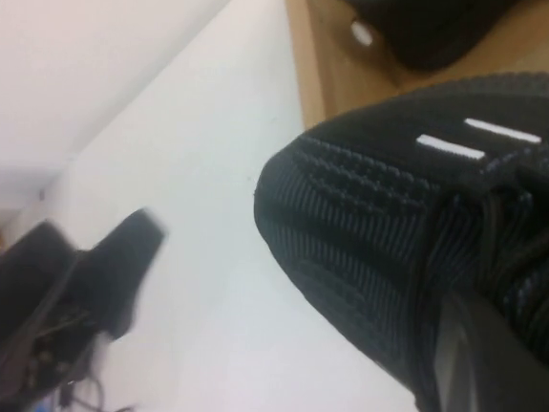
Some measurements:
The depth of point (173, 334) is 28in.
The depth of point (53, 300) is 11in.
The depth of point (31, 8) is 28in.
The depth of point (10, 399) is 11in.
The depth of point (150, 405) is 28in.
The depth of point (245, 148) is 28in.
